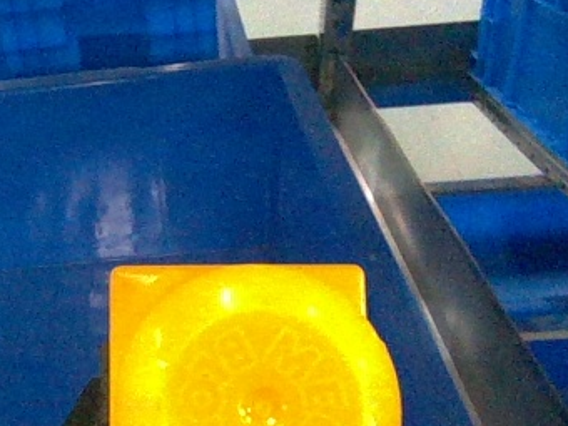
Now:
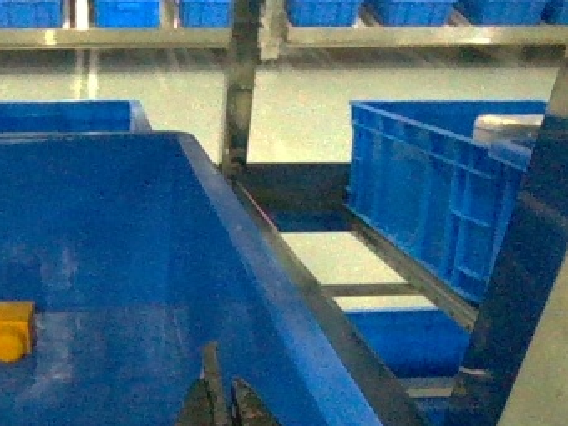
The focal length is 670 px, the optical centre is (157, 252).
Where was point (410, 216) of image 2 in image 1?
[556, 99]
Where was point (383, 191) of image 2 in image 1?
[521, 63]
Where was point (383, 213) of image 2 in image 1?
[520, 89]
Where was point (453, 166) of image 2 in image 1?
out of view
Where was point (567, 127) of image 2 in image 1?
out of view
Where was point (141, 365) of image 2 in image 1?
hidden
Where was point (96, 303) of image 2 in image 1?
[193, 247]
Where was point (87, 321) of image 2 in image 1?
hidden
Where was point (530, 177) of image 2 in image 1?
out of view
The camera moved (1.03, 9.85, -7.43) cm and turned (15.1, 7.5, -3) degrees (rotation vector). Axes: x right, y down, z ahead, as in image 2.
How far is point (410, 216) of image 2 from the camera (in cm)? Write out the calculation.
Match in image 1: (556, 99)
Lens distortion: too large to triangulate
Depth by eye: about 83.3 cm
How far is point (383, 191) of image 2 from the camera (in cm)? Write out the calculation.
Match in image 1: (521, 63)
Lens distortion: small
Without the rotation = (521, 63) rotated by (-15.1, -7.5, 3) degrees = (408, 265)
Disparity in y = 265 - 191 = 74 px
Pixels from centre = 265 - 252 = 13 px
Depth = (focal length * move down - pixels from centre * move ahead) / disparity = (670 * 9.85 - 13 * (-7.43)) / 74 = (6599.5 - (-96.59)) / 74 = 6696.09 / 74 = 90.5 cm
